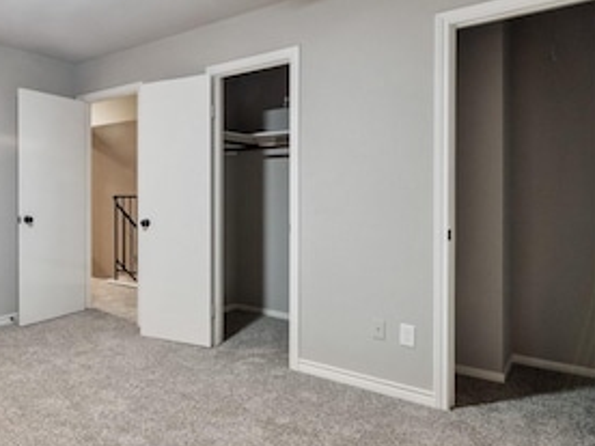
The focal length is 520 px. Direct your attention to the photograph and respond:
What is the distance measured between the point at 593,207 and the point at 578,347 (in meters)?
0.90

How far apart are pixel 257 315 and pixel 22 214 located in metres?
2.42

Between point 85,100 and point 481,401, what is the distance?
3934mm

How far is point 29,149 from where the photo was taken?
162 inches

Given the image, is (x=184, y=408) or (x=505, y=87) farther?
(x=505, y=87)

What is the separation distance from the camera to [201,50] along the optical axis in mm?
3958

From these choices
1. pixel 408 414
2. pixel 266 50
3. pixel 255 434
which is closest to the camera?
pixel 255 434

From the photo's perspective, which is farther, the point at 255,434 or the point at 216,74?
the point at 216,74

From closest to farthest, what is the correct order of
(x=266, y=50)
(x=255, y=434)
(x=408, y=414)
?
(x=255, y=434) → (x=408, y=414) → (x=266, y=50)

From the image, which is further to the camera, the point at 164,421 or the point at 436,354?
the point at 436,354

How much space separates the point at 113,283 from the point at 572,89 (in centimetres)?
518

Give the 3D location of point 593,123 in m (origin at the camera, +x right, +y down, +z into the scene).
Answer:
(1.72, -0.64, 3.92)

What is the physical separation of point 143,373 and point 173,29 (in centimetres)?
261

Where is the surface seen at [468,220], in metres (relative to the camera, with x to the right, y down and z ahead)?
(1.00, -0.03, 3.84)

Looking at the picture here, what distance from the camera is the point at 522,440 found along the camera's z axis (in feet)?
9.38

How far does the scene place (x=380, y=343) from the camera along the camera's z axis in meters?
3.33

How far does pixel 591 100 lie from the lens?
3.92 meters

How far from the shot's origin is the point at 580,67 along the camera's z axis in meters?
3.93

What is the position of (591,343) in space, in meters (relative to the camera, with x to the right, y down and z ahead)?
(1.70, 0.74, 4.00)

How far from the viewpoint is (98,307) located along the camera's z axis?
195 inches

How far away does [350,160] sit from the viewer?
338 centimetres

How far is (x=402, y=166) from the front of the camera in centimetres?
323

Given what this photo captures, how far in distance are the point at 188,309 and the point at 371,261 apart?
1.47 metres
